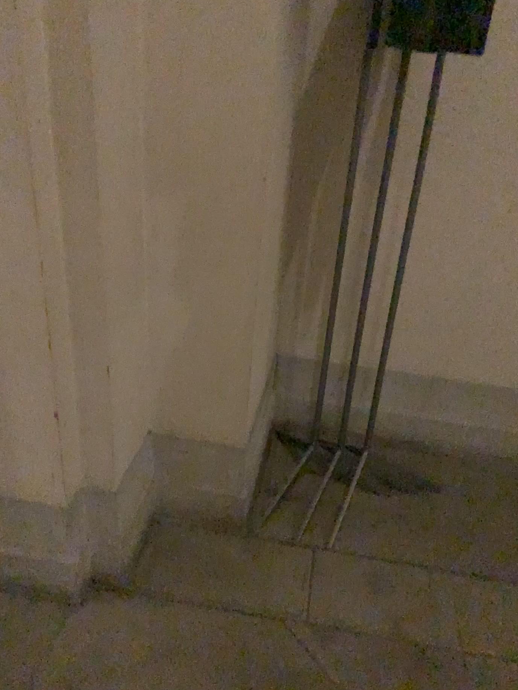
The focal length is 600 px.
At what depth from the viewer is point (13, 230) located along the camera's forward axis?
46.6 inches

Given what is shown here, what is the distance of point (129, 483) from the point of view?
1.72 m

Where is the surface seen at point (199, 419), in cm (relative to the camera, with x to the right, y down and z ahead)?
(-17, 22, 175)

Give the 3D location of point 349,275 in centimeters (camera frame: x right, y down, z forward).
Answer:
(32, -24, 209)

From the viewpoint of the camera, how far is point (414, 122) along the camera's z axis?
1833mm

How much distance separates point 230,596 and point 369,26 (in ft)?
5.50

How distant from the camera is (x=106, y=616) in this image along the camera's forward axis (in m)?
1.64

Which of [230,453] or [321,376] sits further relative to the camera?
[321,376]

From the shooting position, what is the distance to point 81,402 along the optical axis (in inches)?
55.2

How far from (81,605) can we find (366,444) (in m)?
1.05

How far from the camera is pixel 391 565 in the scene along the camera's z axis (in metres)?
1.87

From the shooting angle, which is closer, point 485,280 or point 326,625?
point 326,625

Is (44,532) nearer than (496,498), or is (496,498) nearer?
(44,532)

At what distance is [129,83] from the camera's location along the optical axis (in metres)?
1.28

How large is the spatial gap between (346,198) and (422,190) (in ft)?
0.80

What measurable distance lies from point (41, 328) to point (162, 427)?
0.59 meters

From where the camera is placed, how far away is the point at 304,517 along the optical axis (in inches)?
79.0

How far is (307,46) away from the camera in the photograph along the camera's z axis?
175cm

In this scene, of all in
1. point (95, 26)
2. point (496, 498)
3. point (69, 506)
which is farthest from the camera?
point (496, 498)

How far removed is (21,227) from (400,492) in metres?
1.58

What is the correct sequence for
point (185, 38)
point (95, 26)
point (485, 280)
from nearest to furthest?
point (95, 26) → point (185, 38) → point (485, 280)

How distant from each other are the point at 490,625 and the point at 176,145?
155 cm

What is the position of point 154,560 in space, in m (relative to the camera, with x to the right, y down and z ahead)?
(-0.32, 0.65, 1.82)
